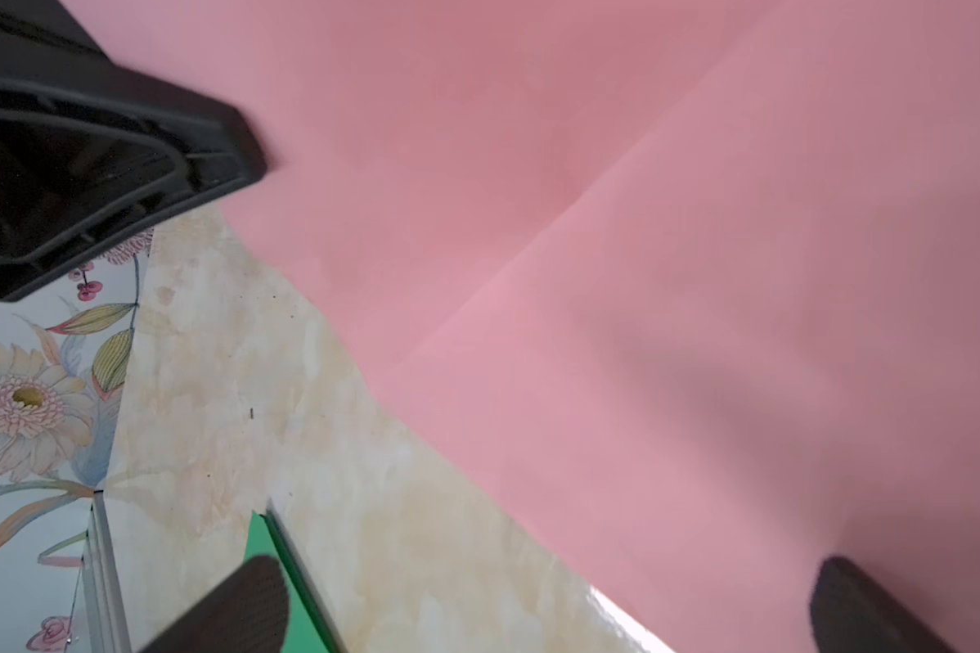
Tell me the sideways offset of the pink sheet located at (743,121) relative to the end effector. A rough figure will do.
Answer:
Right by 4 centimeters.
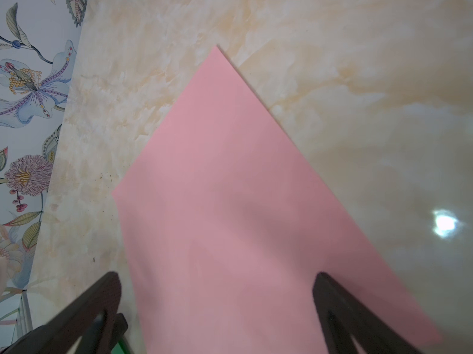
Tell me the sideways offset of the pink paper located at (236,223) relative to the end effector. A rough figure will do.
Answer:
Right by 1 centimeter.
